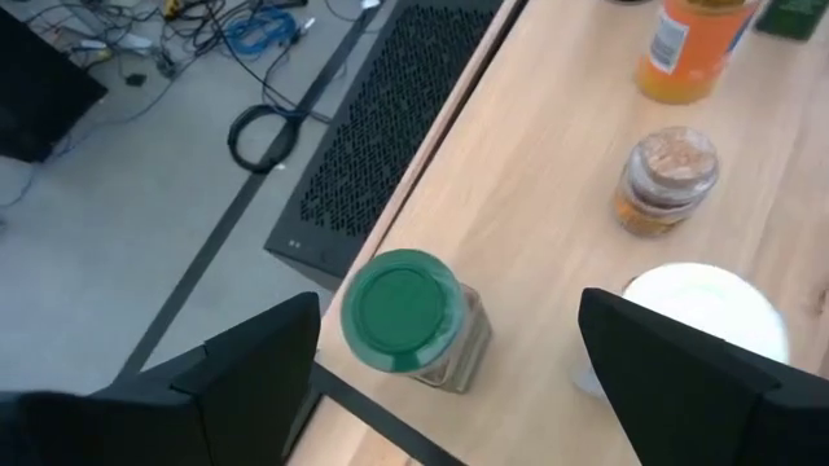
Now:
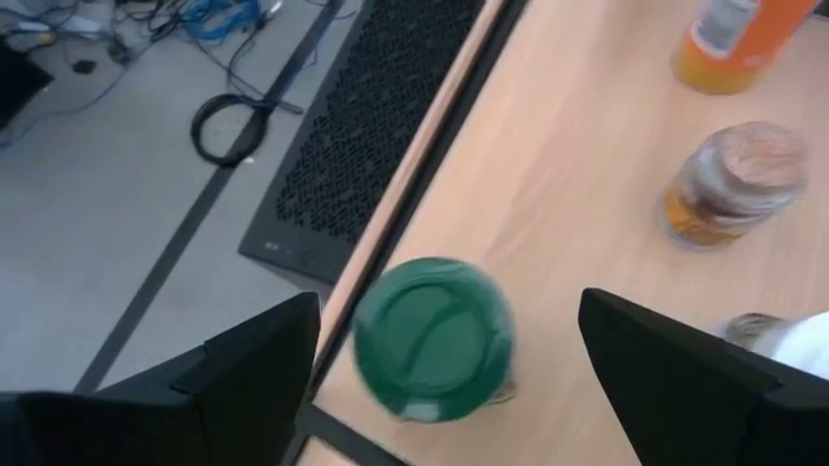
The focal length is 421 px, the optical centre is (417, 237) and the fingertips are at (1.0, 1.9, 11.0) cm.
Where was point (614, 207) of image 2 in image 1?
[574, 202]
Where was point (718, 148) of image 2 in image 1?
[643, 148]
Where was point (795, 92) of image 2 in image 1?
[742, 102]
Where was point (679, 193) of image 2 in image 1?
[621, 188]
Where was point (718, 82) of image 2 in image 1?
[667, 93]
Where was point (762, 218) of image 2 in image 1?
[689, 207]
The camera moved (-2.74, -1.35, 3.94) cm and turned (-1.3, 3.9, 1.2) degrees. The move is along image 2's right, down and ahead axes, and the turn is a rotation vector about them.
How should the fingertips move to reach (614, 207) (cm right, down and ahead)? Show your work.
In image 1: (574, 202)
Lens distortion: small
Without the rotation = (574, 202) rotated by (1.3, -3.9, -1.2) degrees = (542, 190)
Disparity in x = 542 − 614 = -72 px
Pixels from centre = 542 − 417 = 125 px
Depth = (focal length × move right − pixels from centre × move ahead) / disparity = (421 × (-2.74) − 125 × 3.94) / (-72) = (-1153.54 − 492.5) / (-72) = -1646.04 / (-72) = 22.9 cm
Right of the camera = (x − centre x) × depth / focal length = (614 − 417) × 22.9 / 421 = 10.7 cm
Down from the camera = (y − centre y) × depth / focal length = (207 − 237) × 22.9 / 421 = -1.6 cm
From the fingertips = (right, down, depth) − fingertips = (10.7, -1.6, 22.9) − (1.0, 1.9, 11.0) = (9.7, -3.5, 11.9) cm
Between the fingers? no
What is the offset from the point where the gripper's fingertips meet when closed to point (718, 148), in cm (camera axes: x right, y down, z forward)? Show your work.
In image 1: (643, 148)
Lens distortion: small
Without the rotation = (643, 148) rotated by (1.3, -3.9, -1.2) degrees = (606, 137)
Disparity in x = 606 − 718 = -112 px
Pixels from centre = 606 − 417 = 189 px
Depth = (focal length × move right − pixels from centre × move ahead) / disparity = (421 × (-2.74) − 189 × 3.94) / (-112) = (-1153.54 − 744.66) / (-112) = -1898.2 / (-112) = 16.9 cm
Right of the camera ≈ 12.2 cm
Down from the camera ≈ -3.7 cm
From the fingertips = (right, down, depth) − fingertips = (12.2, -3.7, 16.9) − (1.0, 1.9, 11.0) = (11.2, -5.6, 5.9) cm
Between the fingers? no
